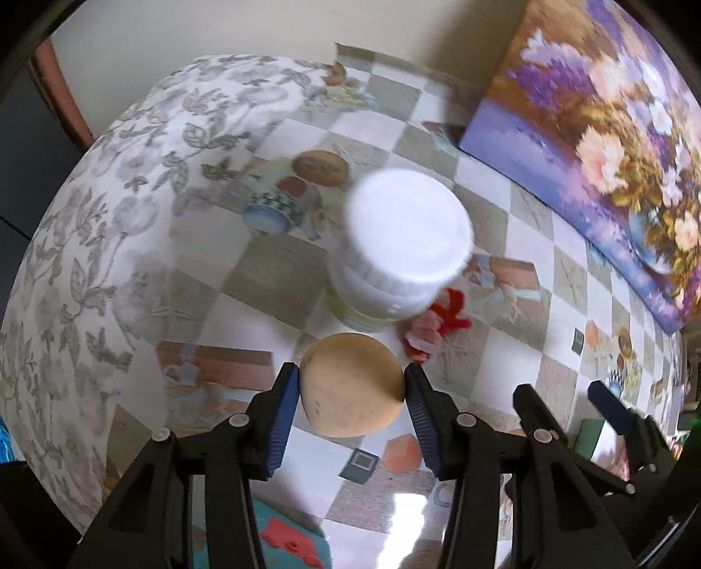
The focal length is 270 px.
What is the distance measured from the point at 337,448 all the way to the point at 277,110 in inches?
12.56

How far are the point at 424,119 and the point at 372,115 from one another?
0.205 feet

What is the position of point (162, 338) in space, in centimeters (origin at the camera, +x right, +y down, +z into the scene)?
(-13.7, 2.8, 16.1)

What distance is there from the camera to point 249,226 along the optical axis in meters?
0.191

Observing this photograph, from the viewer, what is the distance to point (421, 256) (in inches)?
3.44

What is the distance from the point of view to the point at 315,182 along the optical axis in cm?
20.7

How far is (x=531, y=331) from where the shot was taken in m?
0.194

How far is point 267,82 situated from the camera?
24.5cm

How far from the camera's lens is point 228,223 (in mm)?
190

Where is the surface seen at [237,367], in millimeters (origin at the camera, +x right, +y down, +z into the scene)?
(-74, 44, 164)

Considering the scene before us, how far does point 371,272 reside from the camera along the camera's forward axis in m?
0.091

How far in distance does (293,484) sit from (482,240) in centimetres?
24.3

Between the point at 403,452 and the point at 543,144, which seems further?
the point at 543,144

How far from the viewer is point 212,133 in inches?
8.46

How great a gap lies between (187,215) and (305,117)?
15.4 centimetres

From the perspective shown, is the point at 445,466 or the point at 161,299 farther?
the point at 161,299

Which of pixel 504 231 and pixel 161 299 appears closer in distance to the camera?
pixel 161 299

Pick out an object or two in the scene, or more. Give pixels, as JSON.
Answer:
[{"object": "grey leaf-patterned cloth", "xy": [88, 245]}]
